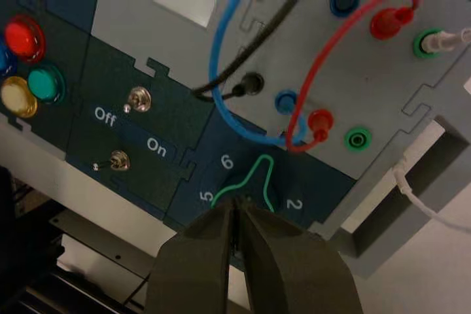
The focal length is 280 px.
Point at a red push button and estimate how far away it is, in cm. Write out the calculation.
Position in the image: (24, 35)
Endpoints: (12, 51), (40, 28)
Size in the image = √((40 − 12)² + (51 − 28)²) = 36 px
Real size ≈ 2.6 cm
Distance from the camera = focal length × real size / size in the image = 280 × 2.6 / 36 = 20.2 cm
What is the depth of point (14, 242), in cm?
40.7
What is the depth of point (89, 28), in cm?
18.4
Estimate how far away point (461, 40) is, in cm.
10.1
